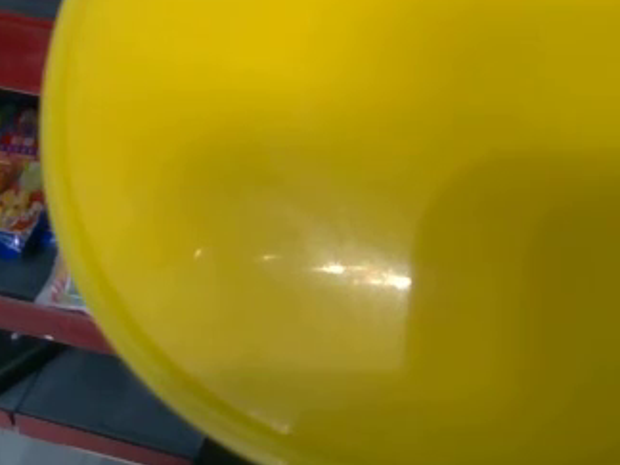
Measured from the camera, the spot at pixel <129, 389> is 45in away.
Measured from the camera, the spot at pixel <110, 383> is 45in away.
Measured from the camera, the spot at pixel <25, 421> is 45in away.
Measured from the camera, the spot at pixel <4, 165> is 32in away.
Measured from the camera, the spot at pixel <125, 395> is 45in away.
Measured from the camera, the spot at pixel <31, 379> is 46in away.
